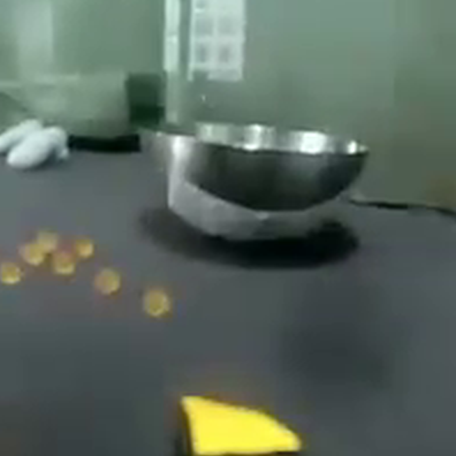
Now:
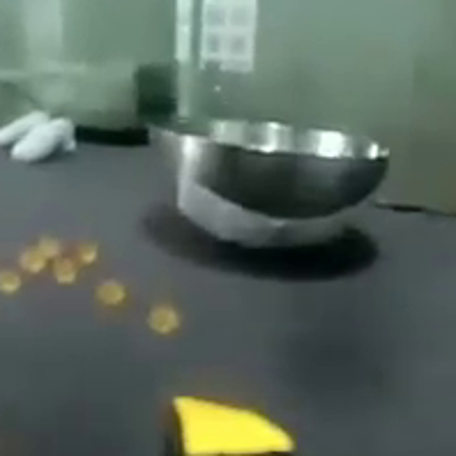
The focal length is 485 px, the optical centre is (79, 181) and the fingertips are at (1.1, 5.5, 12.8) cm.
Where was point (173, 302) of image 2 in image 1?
[166, 288]
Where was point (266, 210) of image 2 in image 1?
[250, 204]
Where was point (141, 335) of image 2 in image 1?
[137, 322]
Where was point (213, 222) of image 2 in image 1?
[201, 218]
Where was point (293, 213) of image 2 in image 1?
[276, 206]
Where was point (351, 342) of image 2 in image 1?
[345, 335]
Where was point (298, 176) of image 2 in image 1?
[280, 171]
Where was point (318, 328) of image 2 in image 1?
[307, 318]
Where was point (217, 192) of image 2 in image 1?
[205, 189]
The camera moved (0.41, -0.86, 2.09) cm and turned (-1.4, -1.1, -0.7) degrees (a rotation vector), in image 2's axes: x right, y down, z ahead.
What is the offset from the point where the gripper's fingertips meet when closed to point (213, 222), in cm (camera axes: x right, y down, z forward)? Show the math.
Match in image 1: (201, 218)
Lens distortion: small
Corrected for the turn = (201, 218) rotated by (1.4, 1.1, 0.7) degrees = (210, 208)
Disparity in y = 208 − 222 = -14 px
Pixels from centre = 208 − 181 = 27 px
Depth = (focal length × move down − pixels from centre × move ahead) / disparity = (485 × (-0.86) − 27 × 2.09) / (-14) = (-417.1 − 56.43) / (-14) = -473.53 / (-14) = 33.8 cm
Right of the camera ≈ 9.6 cm
Down from the camera ≈ 2.9 cm
From the fingertips = (right, down, depth) − fingertips = (9.6, 2.9, 33.8) − (1.1, 5.5, 12.8) = (8.5, -2.6, 21.0) cm
Between the fingers? no
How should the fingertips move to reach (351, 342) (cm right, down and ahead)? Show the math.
Match in image 1: (345, 335)
Lens distortion: too large to triangulate
Depth by eye ≈ 23.2 cm
Right of the camera ≈ 15.3 cm
Down from the camera ≈ 9.1 cm
From the fingertips = (right, down, depth) − fingertips = (15.3, 9.1, 23.2) − (1.1, 5.5, 12.8) = (14.2, 3.6, 10.4) cm
Between the fingers? no
